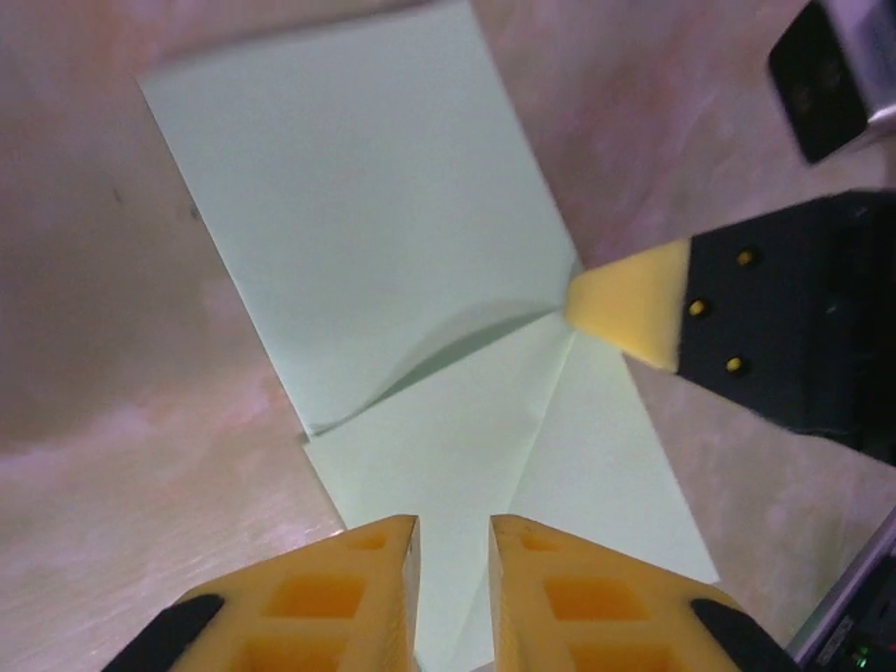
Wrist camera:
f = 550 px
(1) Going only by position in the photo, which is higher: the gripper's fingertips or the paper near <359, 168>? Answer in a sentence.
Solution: In the photo, the paper near <359, 168> appears higher than the gripper's fingertips.
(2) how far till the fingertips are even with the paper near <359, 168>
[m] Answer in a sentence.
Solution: The forward distance from the fingertips along the gripper's axis to the paper near <359, 168> is 0.099 m.
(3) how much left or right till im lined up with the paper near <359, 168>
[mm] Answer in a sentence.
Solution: To line the gripper up with the paper near <359, 168>, it needs to move 30 mm to the left.
